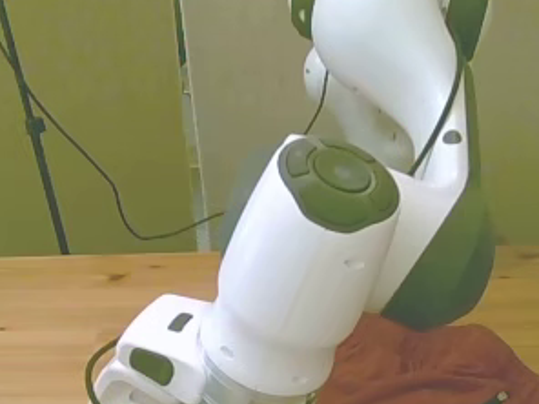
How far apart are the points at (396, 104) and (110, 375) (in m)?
0.319
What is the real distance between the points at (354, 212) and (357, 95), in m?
0.283
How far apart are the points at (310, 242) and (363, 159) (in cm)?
6.5
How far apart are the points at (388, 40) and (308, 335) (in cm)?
29.4
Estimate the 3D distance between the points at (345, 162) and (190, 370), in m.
0.157
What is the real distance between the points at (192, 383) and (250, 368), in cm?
4.6
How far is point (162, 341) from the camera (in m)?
0.456
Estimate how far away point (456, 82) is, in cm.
57.1
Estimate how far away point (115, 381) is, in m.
0.492
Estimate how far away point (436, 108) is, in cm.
56.0
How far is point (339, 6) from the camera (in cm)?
58.5
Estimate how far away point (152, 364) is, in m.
0.457
